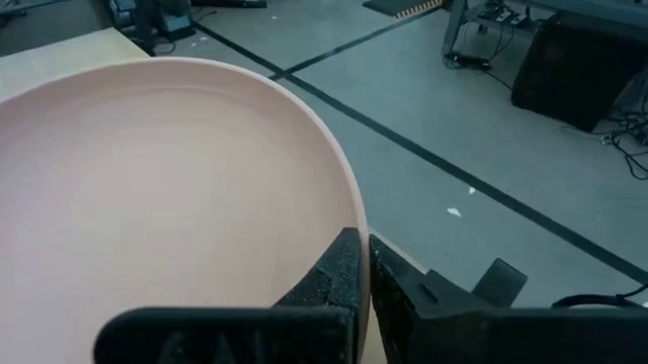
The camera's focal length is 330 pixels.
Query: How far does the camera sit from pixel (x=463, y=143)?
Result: Looking through the camera, pixel (x=463, y=143) is about 175.1cm away.
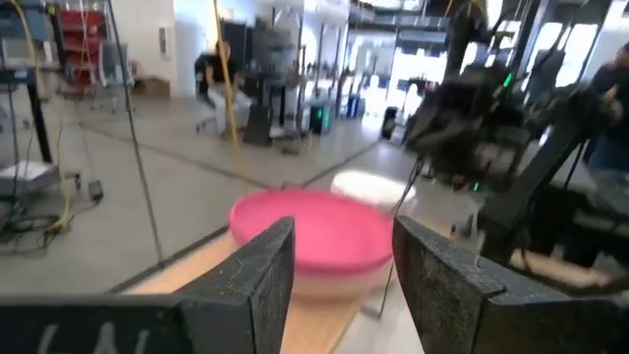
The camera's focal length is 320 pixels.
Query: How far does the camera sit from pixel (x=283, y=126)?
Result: Looking through the camera, pixel (x=283, y=126) is about 446.9cm away.
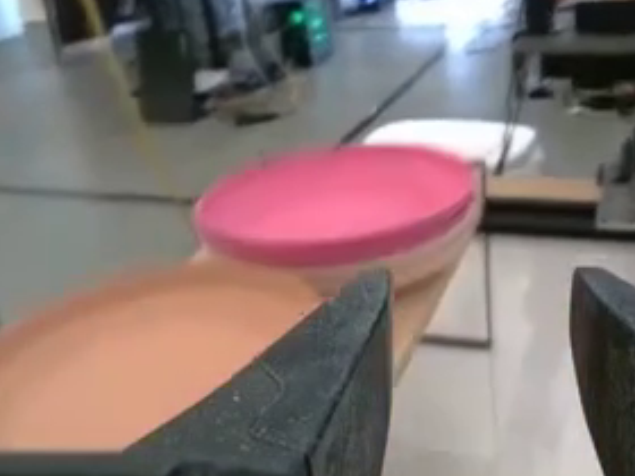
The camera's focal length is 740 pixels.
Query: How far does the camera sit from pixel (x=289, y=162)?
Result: Looking through the camera, pixel (x=289, y=162) is about 60.0cm away.
